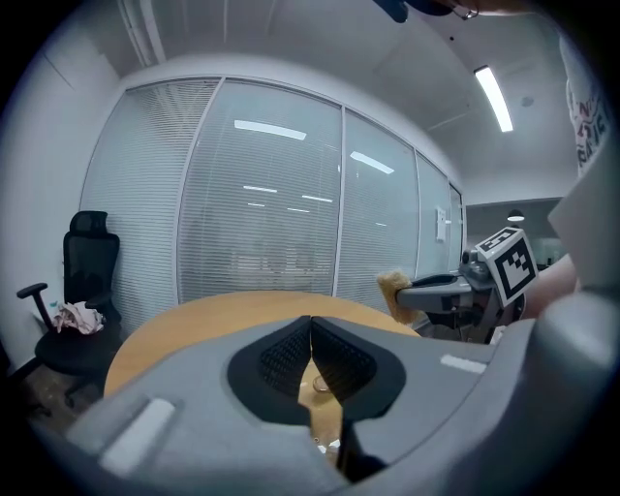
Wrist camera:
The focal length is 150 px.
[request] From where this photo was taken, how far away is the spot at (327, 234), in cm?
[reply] Approx. 110 cm.
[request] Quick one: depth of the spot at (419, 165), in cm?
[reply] Approx. 157 cm.
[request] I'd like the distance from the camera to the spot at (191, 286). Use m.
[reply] Approx. 0.78 m.
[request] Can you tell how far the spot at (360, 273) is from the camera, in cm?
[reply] Approx. 121 cm.
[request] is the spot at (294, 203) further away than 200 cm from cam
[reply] No.
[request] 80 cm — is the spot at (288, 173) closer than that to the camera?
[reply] No.
